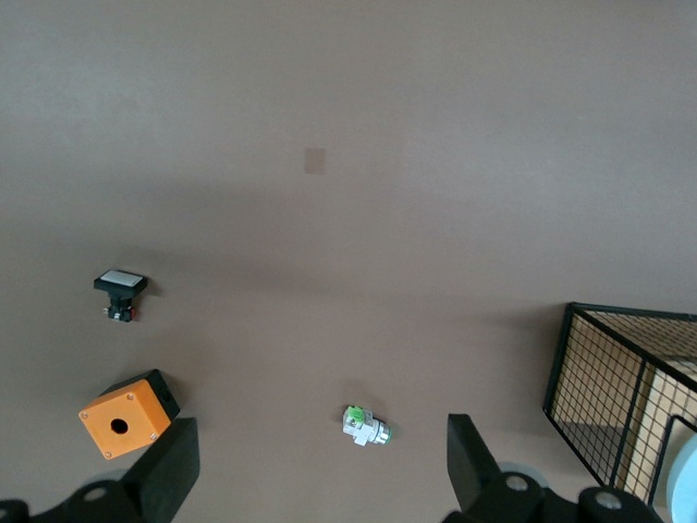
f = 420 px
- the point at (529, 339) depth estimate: 0.54 metres
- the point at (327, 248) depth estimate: 0.52 metres
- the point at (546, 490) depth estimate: 0.11 metres
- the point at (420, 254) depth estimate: 0.52 metres
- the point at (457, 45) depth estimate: 0.46 metres
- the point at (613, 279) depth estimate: 0.52 metres
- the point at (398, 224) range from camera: 0.51 metres
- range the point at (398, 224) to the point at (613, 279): 0.28 metres
